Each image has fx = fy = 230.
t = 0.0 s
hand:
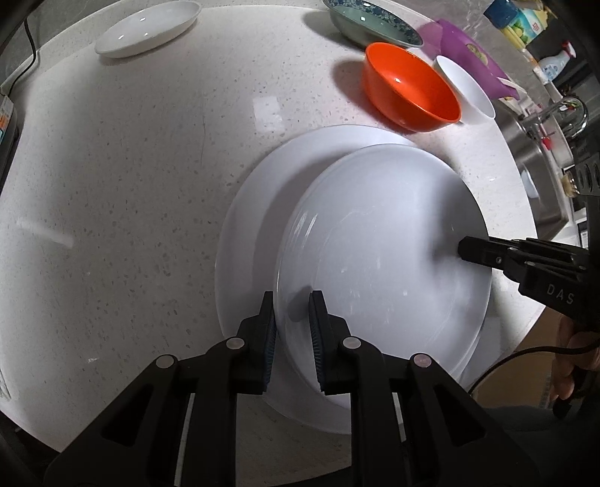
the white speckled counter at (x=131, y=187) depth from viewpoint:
119 millimeters
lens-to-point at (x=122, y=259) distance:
110 millimeters
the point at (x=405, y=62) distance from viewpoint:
169 millimeters
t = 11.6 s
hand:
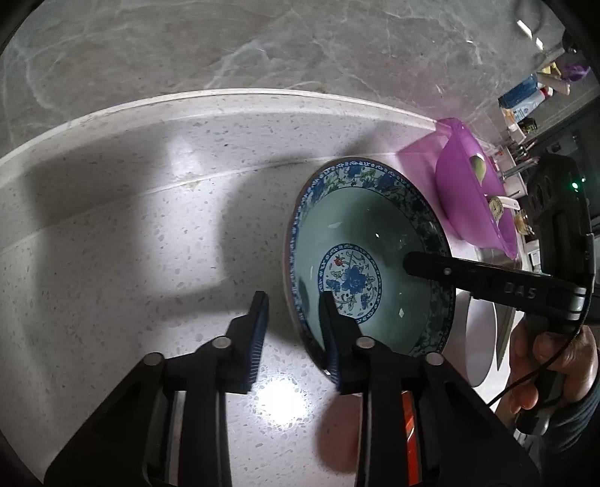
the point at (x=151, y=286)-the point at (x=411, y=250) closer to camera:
the point at (x=151, y=286)
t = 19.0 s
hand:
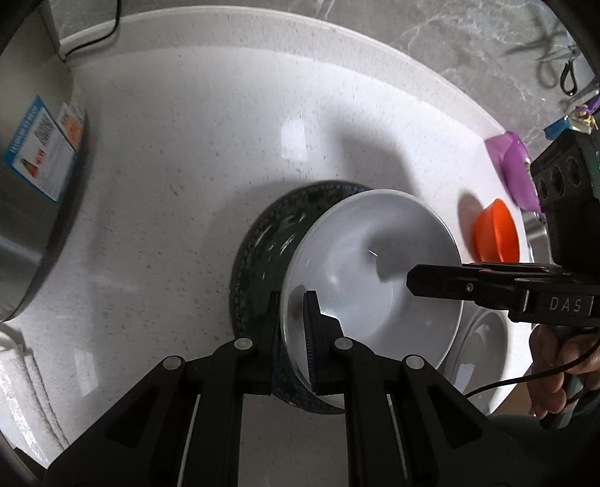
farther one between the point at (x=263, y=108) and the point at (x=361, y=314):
the point at (x=263, y=108)
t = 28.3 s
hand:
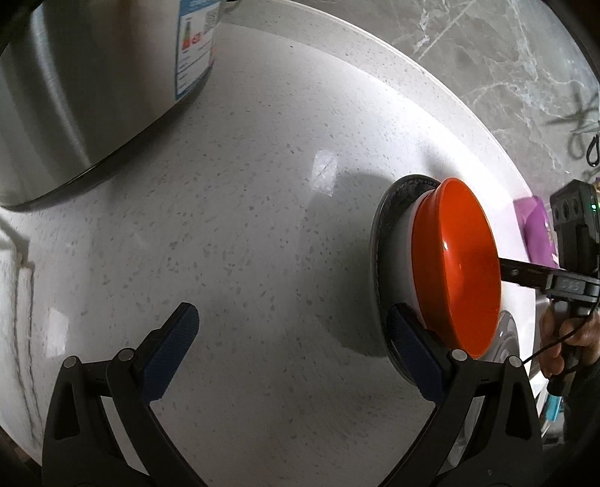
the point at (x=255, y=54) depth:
178 millimeters
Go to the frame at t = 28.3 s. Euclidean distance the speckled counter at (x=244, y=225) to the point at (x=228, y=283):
35 millimeters
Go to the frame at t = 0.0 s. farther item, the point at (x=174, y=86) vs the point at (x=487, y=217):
the point at (x=487, y=217)
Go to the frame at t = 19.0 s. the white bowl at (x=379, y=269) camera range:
151 millimeters
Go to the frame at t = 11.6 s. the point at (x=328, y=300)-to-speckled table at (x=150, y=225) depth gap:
27 millimeters
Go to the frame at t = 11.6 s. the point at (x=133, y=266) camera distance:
127 millimeters
